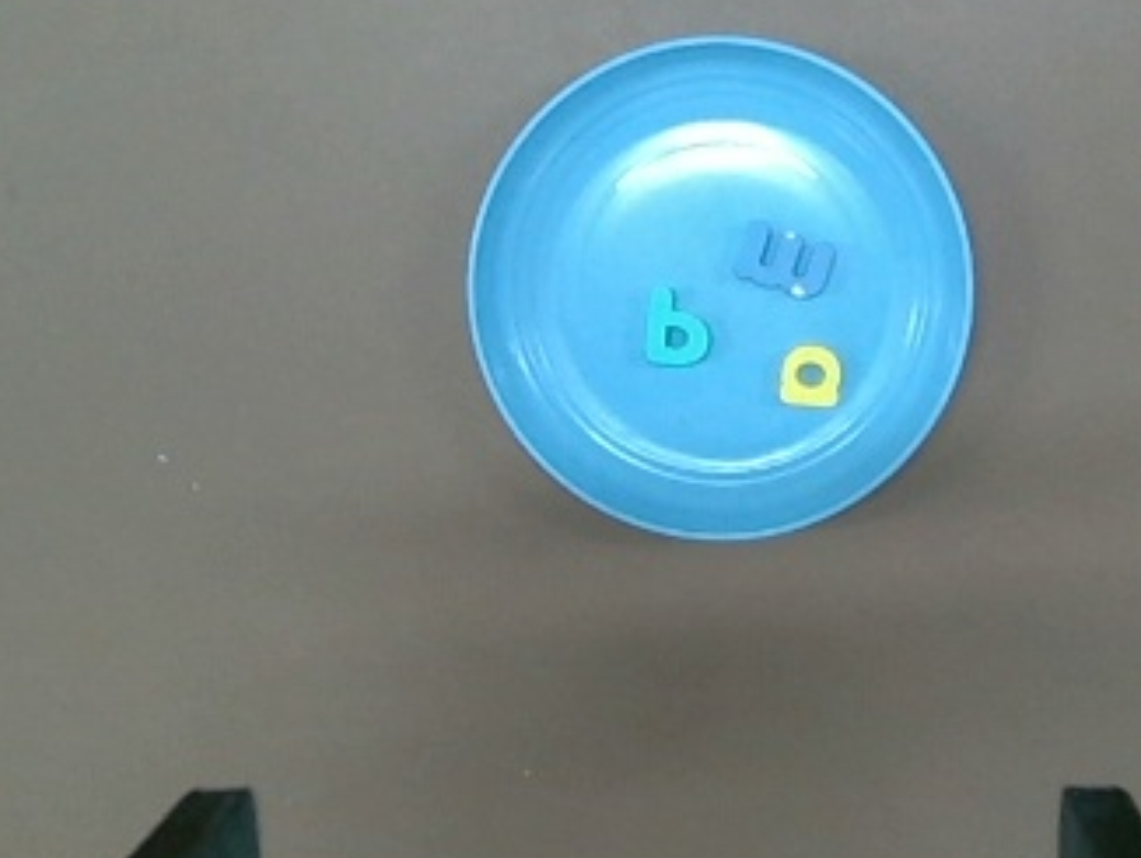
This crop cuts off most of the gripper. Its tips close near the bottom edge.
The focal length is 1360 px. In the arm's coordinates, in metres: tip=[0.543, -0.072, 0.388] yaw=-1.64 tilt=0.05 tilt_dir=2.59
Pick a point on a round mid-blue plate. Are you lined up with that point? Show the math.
Round mid-blue plate: at (719, 271)
Going straight down, the gripper lands at: (745, 335)
Error right in the image ~ -0.010 m
Error up in the image ~ 0.026 m
Image right, in the arm's axes = (cos(yaw), sin(yaw)) = (cos(-1.64), sin(-1.64)) = (-0.069, -0.998)
Image up, in the arm's axes = (-sin(yaw), cos(yaw)) = (0.998, -0.069)
Move = error right * image right + error up * image up = -0.010 * (-0.069, -0.998) + 0.026 * (0.998, -0.069) = (0.027, 0.008) m
New position = tip + move = (0.543, -0.072) + (0.027, 0.008) = (0.570, -0.064) m
Distance to move = sqrt(0.027**2 + 0.008**2) = 0.028 m
Lined up (within 0.02 m)? 0.028 >= 0.02, so no
